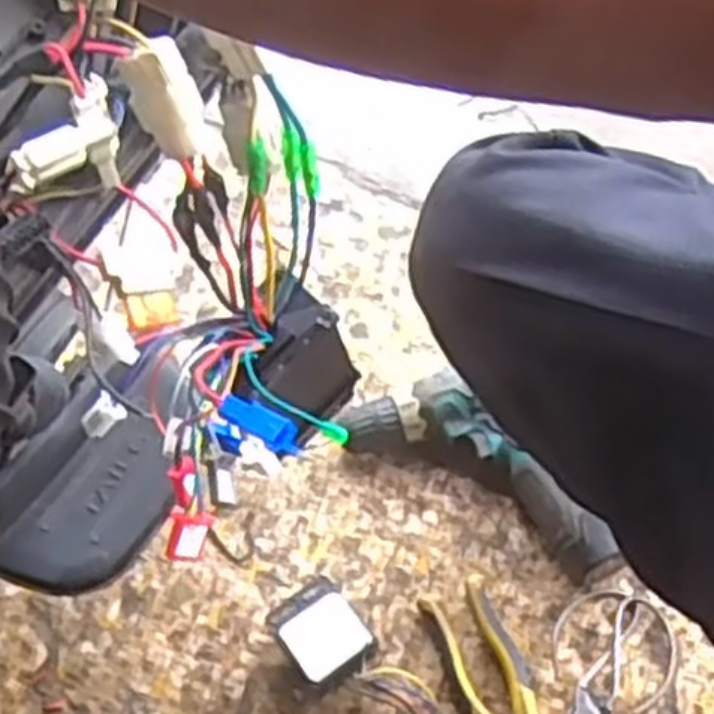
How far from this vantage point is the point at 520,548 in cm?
81.5

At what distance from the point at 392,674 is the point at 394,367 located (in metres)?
0.25

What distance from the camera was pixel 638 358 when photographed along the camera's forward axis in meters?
0.48

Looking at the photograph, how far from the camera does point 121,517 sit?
0.68 meters

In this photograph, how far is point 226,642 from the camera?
79.5 cm

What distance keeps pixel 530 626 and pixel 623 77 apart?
613 mm

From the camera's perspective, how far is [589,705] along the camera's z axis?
0.74 m

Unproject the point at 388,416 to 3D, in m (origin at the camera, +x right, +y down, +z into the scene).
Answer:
(0.024, 0.046, 0.839)

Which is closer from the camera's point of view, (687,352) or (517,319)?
(687,352)

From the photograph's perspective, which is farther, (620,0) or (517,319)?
(517,319)

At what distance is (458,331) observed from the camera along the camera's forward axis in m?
0.57

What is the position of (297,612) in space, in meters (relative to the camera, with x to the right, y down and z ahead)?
(-0.042, 0.180, 0.771)

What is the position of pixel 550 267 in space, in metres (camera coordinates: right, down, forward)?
(0.092, -0.043, 0.520)

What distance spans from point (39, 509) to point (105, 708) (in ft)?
0.61

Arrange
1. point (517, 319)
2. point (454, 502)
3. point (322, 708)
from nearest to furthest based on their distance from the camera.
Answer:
point (517, 319) → point (322, 708) → point (454, 502)

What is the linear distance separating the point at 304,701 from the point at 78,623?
6.95 inches

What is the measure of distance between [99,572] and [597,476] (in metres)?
0.32

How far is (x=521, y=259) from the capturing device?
52.9 cm

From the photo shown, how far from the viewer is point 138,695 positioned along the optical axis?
2.557ft

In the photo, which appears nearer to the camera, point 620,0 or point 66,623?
point 620,0

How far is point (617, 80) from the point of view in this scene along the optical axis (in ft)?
0.76

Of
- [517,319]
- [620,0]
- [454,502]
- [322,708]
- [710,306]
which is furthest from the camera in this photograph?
[454,502]

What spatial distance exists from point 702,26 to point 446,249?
335 millimetres
